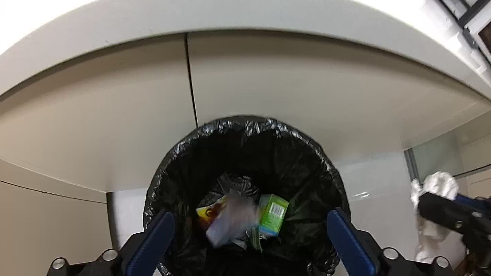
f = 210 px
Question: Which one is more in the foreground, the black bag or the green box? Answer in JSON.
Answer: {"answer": "black bag"}

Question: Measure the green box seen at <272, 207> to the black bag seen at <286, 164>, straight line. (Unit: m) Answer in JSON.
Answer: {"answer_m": 0.116}

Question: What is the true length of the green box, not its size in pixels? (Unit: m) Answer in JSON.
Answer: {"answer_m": 0.084}

